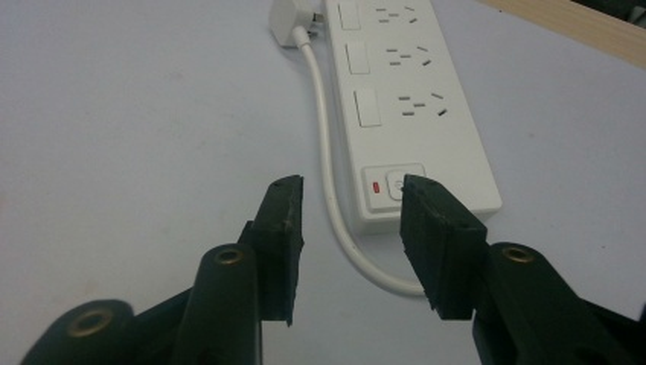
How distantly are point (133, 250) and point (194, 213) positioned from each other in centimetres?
4.0

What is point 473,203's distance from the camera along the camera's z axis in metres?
0.19

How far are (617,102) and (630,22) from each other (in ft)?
0.35

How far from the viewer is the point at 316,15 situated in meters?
0.26

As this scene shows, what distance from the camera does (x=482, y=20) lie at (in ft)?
0.97

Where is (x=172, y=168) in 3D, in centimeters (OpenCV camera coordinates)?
(-10.0, -0.9, 22.1)

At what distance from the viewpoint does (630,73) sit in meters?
0.27

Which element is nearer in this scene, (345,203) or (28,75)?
(345,203)

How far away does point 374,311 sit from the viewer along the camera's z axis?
0.19 metres

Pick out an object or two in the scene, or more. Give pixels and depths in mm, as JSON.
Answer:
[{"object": "plug", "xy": [294, 19], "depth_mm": 245}]

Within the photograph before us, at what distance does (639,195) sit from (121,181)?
1.138ft

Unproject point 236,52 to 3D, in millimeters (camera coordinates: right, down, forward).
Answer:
(-70, -106, 269)

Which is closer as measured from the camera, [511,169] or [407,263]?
[407,263]

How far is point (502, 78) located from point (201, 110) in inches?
9.31

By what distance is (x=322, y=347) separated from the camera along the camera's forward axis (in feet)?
0.58

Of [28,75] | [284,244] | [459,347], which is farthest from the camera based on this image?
[28,75]

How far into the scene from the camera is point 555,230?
0.21m

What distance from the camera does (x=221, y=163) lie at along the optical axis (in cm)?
22.4
